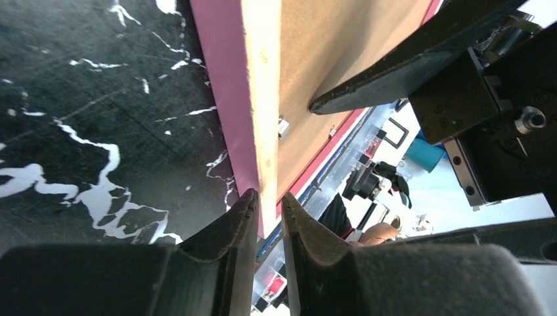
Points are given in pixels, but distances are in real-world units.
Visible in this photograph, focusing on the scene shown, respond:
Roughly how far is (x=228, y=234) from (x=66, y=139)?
50 millimetres

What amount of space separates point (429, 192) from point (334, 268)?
2816 millimetres

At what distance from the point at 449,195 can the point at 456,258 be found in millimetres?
2821

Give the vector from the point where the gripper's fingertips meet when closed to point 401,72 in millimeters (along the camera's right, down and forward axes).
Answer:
(71, -65, 2)

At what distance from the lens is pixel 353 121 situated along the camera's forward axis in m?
0.29

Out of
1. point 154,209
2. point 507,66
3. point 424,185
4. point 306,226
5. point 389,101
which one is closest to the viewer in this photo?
point 306,226

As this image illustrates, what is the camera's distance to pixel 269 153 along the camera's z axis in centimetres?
13.5

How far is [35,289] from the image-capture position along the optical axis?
0.098ft

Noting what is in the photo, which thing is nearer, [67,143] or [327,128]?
[67,143]

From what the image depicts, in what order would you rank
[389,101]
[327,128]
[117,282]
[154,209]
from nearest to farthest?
[117,282]
[154,209]
[389,101]
[327,128]

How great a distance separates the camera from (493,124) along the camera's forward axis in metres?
0.16

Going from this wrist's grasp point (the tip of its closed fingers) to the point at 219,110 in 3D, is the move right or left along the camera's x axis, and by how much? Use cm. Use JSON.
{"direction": "left", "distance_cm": 1.9}

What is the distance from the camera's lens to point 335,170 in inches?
20.77

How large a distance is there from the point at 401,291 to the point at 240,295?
0.221 feet

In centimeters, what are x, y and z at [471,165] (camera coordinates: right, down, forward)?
(12.2, 0.3, 17.3)

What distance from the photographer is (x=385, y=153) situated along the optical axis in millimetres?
2166

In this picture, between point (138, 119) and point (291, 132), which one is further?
point (291, 132)

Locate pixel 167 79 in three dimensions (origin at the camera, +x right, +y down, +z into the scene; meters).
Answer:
(-0.032, -0.025, 0.086)

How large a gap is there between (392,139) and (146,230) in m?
2.27

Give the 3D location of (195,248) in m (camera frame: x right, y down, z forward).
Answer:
(-0.020, 0.023, 0.074)

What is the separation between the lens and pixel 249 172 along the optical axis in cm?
14.4

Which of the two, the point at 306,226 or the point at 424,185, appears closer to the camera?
the point at 306,226

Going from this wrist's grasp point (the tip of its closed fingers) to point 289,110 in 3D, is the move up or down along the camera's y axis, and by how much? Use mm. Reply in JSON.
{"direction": "up", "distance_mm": 45}

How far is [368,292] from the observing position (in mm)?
32

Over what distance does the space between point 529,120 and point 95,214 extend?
20.3cm

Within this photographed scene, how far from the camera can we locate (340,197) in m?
1.26

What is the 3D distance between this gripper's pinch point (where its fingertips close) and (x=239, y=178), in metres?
0.02
